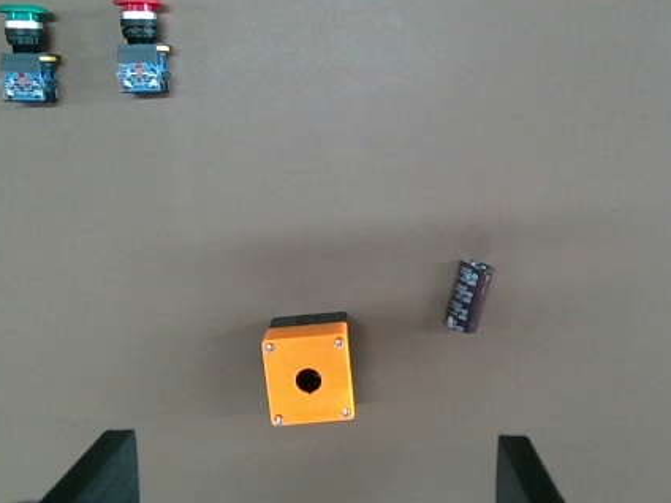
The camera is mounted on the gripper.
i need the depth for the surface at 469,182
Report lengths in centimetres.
54.9 centimetres
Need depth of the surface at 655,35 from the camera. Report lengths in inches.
20.3 inches
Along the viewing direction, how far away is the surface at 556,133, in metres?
0.537 metres
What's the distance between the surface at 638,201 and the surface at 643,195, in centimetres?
0.7 centimetres
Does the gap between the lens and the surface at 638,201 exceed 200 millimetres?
yes
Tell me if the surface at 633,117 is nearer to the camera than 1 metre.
yes
